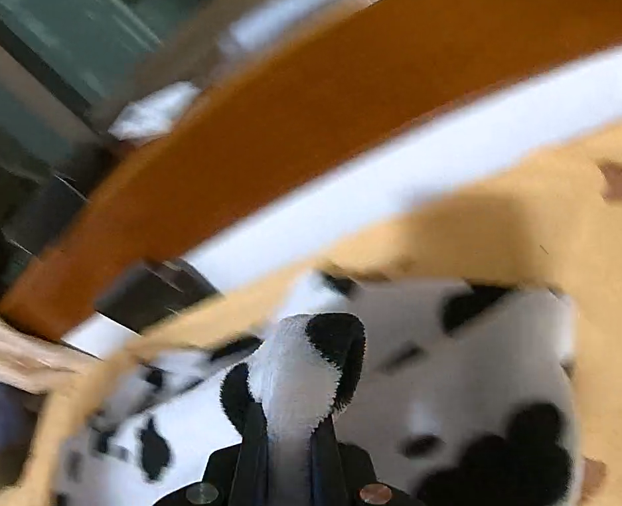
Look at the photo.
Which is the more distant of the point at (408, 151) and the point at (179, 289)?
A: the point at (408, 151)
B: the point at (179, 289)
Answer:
B
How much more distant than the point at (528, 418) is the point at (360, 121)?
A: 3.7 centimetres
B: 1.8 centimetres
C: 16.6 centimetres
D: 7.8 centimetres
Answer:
C
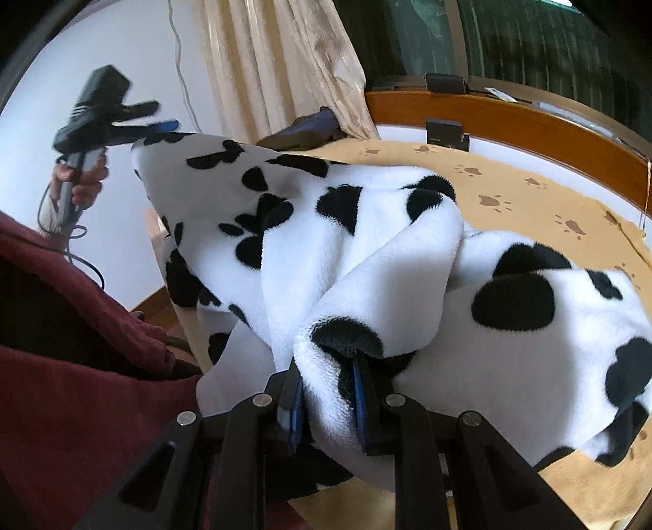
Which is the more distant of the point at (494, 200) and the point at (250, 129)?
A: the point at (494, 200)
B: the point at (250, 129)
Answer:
B
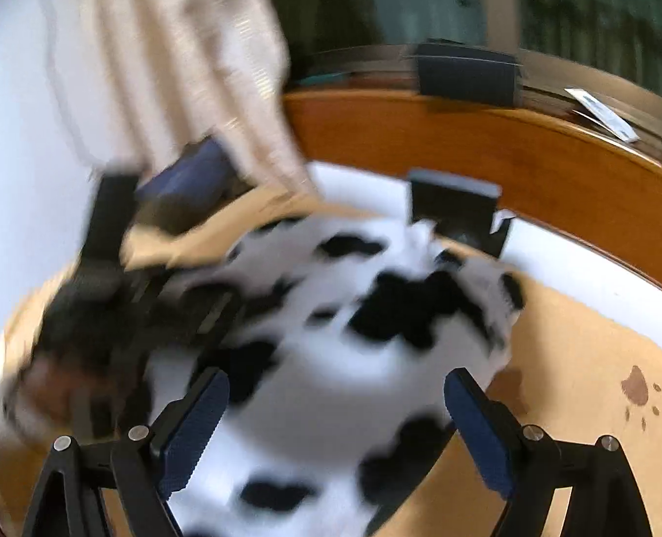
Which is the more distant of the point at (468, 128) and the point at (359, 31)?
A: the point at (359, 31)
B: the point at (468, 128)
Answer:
A
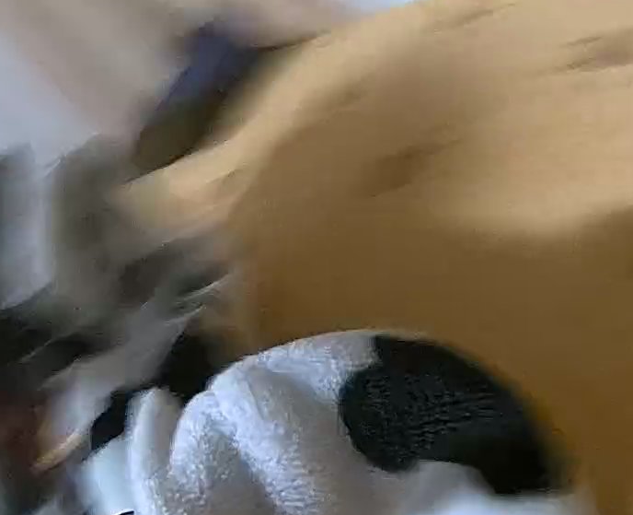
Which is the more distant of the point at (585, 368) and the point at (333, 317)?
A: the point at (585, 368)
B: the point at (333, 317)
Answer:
B
